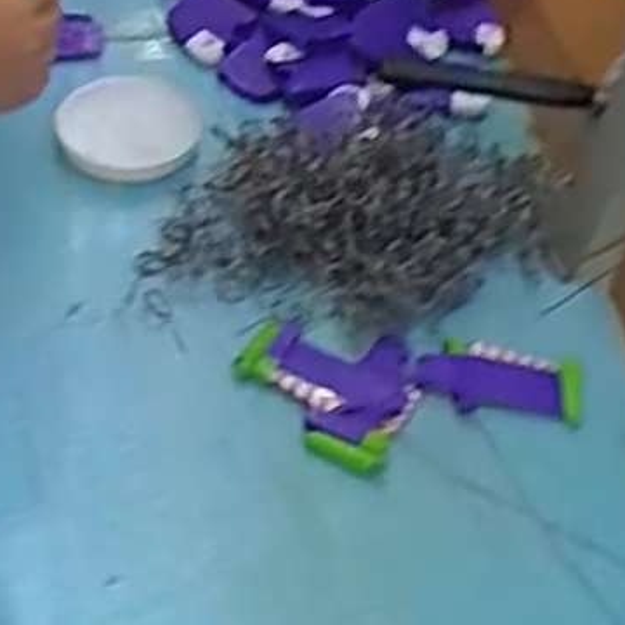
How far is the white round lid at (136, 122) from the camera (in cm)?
73.1
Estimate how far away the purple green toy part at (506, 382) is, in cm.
61.4
